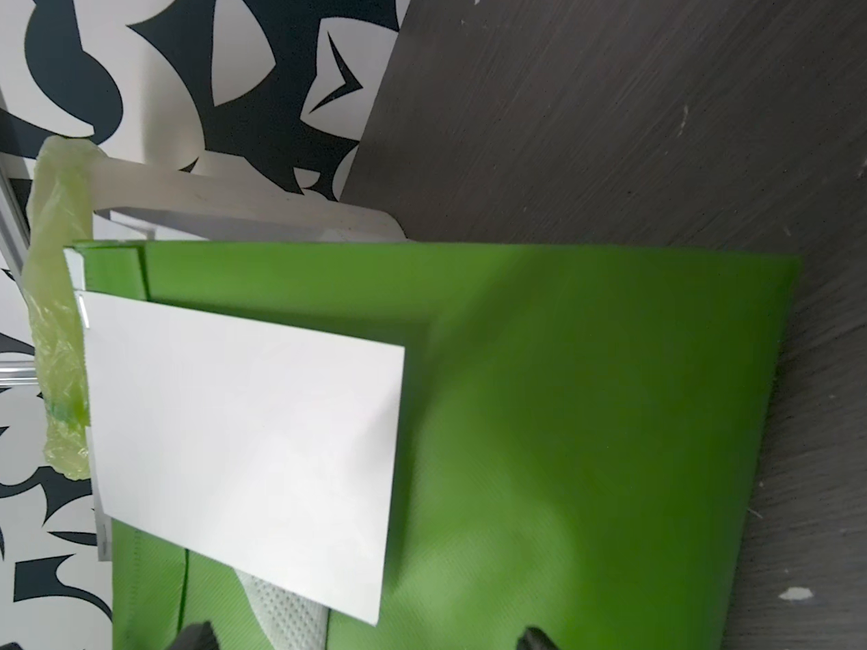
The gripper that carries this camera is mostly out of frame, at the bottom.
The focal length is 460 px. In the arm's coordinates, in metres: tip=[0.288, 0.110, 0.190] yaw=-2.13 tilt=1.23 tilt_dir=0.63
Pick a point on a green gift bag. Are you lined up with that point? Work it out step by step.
Green gift bag: at (562, 432)
Where the gripper would land, going straight down: (860, 529)
Offset right in the picture ~ -0.026 m
Offset up in the picture ~ 0.032 m
Picture right, in the arm's axes = (cos(yaw), sin(yaw)) = (cos(-2.13), sin(-2.13)) = (-0.531, -0.848)
Picture up, in the arm's axes = (-sin(yaw), cos(yaw)) = (0.848, -0.531)
Move = offset right * picture right + offset up * picture up = -0.026 * (-0.531, -0.848) + 0.032 * (0.848, -0.531) = (0.041, 0.005) m
Goal = tip + move = (0.288, 0.110) + (0.041, 0.005) = (0.329, 0.115) m
Distance to move = sqrt(0.041**2 + 0.005**2) = 0.041 m
Lined up (within 0.02 m)? 0.041 >= 0.02, so no
